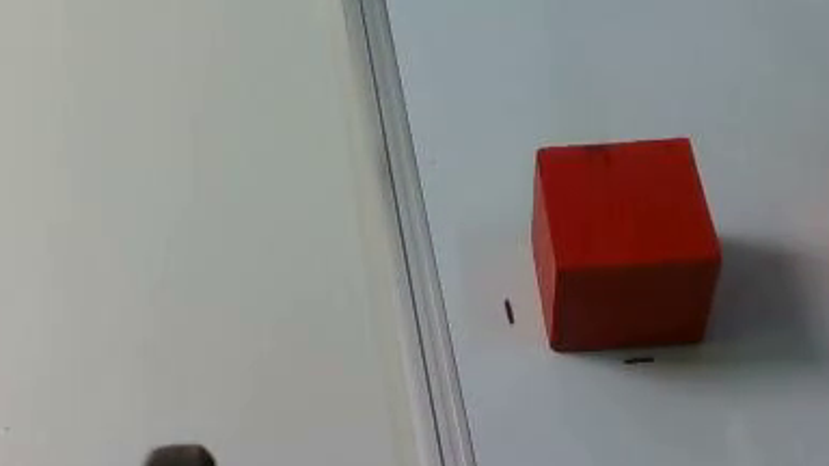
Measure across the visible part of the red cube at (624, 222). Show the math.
Physical size ~ 6.9 cm
Endpoints: (619, 144), (634, 348)
Apparent size = sqrt((634 - 619)**2 + (348 - 144)**2) = 205 px
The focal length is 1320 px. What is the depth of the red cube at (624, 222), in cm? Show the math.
Depth = focal length * physical size / apparent size = 1320 * 6.9 / 205 = 44.4 cm
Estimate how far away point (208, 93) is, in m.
0.549
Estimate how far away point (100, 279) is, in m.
0.489
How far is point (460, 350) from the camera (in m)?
0.453
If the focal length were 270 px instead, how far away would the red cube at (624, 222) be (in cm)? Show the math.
Depth = focal length * physical size / apparent size = 270 * 6.9 / 205 = 9.1 cm
